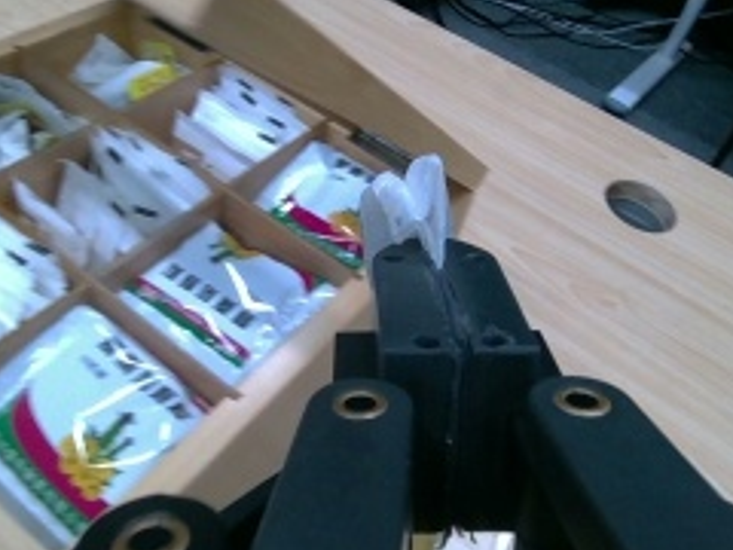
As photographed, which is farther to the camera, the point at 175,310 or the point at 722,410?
the point at 722,410

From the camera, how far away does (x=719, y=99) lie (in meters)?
1.85

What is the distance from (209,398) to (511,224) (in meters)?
0.24

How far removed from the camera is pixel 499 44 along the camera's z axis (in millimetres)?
1843

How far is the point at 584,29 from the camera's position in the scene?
1963 mm

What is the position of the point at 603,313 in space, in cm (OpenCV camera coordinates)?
(13.3, 2.1, 37.2)

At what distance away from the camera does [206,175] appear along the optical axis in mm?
282

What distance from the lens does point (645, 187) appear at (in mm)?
453

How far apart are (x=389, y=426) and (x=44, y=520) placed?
0.17 meters

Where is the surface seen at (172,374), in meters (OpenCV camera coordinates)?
(-0.067, 0.034, 0.232)

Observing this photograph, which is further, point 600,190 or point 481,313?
point 600,190

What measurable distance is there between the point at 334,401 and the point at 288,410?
17.5 cm

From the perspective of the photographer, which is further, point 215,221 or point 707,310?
point 707,310

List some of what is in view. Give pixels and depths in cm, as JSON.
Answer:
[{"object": "open box", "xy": [245, 389], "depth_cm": 22.2}]

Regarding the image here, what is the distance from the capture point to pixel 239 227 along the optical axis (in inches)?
11.17

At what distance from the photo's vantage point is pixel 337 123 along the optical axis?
1.042 feet

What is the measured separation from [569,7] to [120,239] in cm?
209.9

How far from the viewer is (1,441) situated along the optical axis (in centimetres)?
21.1
